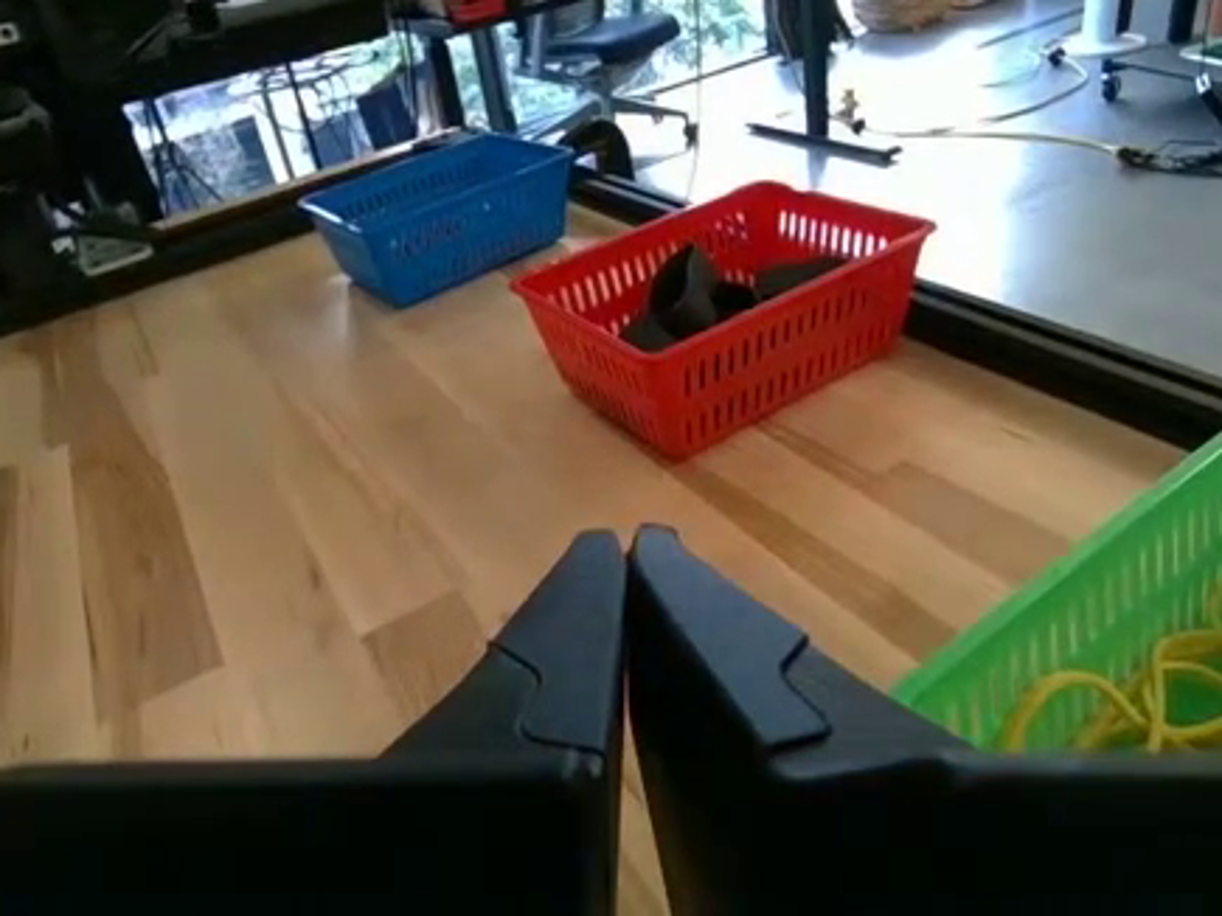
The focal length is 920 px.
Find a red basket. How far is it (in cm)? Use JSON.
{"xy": [686, 394], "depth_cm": 34.6}
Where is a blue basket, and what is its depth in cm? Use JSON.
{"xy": [450, 212], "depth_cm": 53.5}
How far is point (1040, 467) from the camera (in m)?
0.32
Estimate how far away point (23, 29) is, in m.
0.48
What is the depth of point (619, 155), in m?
0.71
